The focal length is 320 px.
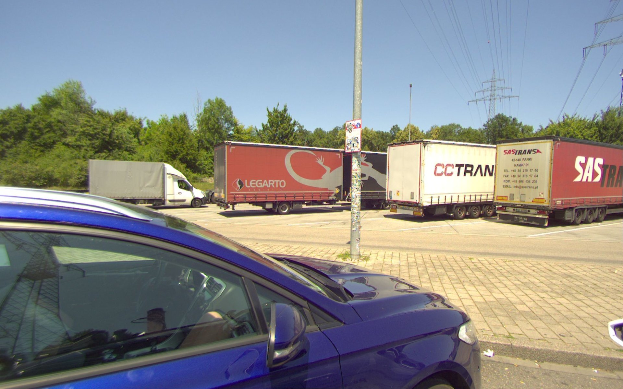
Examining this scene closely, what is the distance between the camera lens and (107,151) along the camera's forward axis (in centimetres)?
3641

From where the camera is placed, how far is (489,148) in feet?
60.8

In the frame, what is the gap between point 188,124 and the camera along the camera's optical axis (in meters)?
45.1

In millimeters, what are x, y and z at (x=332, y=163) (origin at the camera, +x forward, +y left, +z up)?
(20743, -1192, 2097)

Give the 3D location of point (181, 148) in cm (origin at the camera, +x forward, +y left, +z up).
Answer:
(3642, 1510, 533)

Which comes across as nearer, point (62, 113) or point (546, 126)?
point (546, 126)

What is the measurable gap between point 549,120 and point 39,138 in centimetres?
6262

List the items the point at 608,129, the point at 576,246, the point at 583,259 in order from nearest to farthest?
the point at 583,259 → the point at 576,246 → the point at 608,129

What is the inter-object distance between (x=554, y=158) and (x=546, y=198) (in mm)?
1778

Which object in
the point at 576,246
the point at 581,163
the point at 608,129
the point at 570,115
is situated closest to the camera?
the point at 576,246

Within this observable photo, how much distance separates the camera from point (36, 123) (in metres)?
38.7

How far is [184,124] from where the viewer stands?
3735 centimetres

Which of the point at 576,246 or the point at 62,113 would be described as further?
the point at 62,113

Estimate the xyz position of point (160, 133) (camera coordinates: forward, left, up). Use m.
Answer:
(37.65, 18.10, 7.23)

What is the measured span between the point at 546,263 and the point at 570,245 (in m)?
4.37

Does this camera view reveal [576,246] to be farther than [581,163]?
No

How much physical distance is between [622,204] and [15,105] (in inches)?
2367

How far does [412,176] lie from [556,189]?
6.42 m

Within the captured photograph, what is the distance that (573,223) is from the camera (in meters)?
15.3

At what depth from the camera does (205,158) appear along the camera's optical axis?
40.9 meters

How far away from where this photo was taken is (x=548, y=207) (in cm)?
1556

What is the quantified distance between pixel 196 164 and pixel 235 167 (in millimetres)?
24709

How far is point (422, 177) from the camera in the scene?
1595 cm
